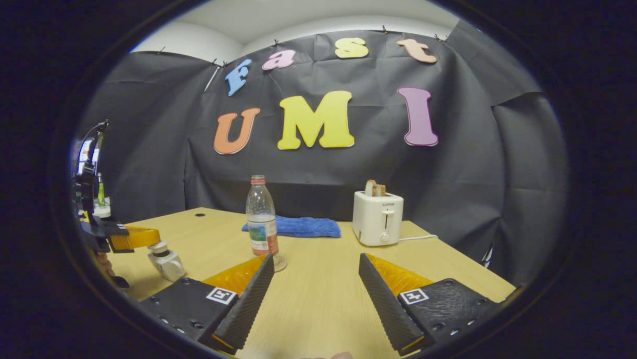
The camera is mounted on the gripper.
(1) When you look at this photo, can you tell me which of the two, the spot at pixel (425, 90) or the spot at pixel (287, 286), is positioned farther away from the camera that took it?
1: the spot at pixel (425, 90) 2: the spot at pixel (287, 286)
Solution: 1
(2) When you look at this photo, can you tell me which of the two, the spot at pixel (332, 255) or the spot at pixel (365, 149), is positioned farther away from the camera that took it?
1: the spot at pixel (332, 255) 2: the spot at pixel (365, 149)
Solution: 2
(3) dist the spot at pixel (287, 286) to the spot at pixel (384, 90)?
1: 0.874 m 2: 2.706 m 3: 1.538 m 4: 0.497 m
Solution: 1
